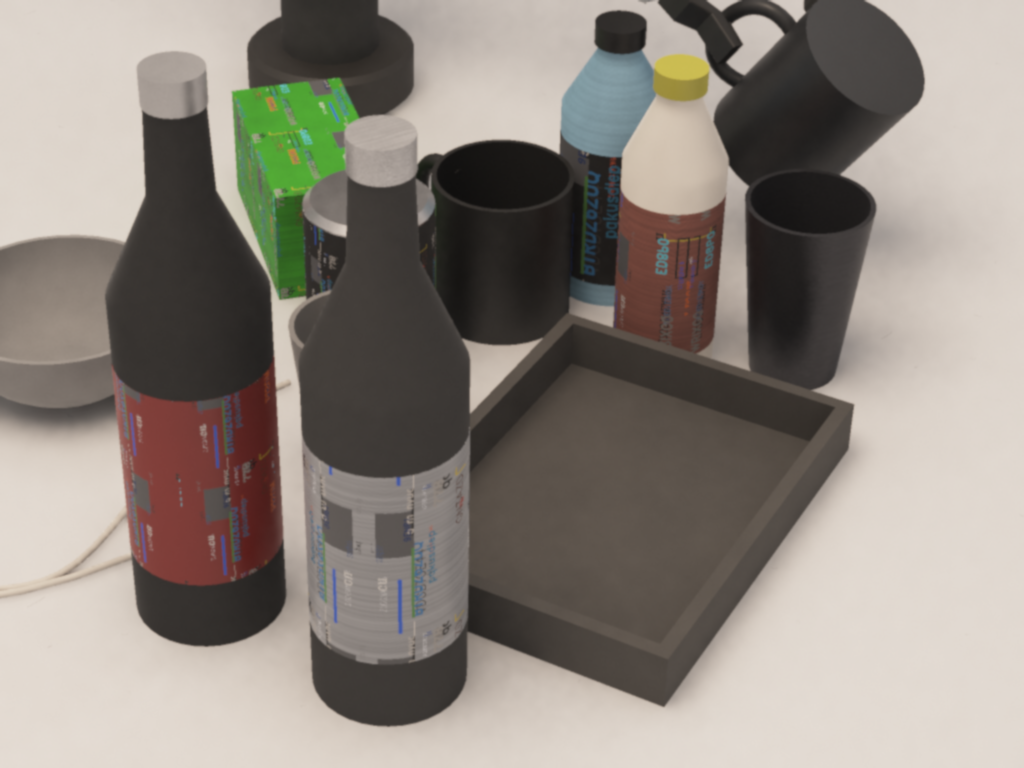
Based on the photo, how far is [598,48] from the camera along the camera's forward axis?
1.31 metres

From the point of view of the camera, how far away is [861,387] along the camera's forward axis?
1315 millimetres

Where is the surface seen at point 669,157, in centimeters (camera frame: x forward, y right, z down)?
(123.9, 8.6, -12.4)

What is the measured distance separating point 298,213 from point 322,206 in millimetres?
92

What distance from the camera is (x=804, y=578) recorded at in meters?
1.18

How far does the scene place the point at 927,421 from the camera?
1290mm

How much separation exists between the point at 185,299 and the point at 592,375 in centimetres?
35.9

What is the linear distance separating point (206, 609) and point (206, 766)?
86 mm

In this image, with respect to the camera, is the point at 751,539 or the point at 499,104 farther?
the point at 499,104

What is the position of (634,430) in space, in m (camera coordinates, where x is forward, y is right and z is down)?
(1.272, 0.069, 0.026)

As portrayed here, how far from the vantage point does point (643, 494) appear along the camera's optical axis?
4.020ft

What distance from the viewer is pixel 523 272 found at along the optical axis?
1.31 meters

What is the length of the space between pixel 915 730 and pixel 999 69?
69.8 centimetres

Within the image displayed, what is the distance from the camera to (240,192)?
1471 millimetres

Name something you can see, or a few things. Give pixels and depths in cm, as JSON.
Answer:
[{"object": "cup", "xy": [803, 271], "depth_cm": 125.3}]

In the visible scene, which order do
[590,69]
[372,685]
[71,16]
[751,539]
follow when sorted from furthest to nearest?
1. [71,16]
2. [590,69]
3. [751,539]
4. [372,685]

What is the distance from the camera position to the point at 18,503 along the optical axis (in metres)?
1.21

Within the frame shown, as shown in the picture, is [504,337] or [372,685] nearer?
[372,685]
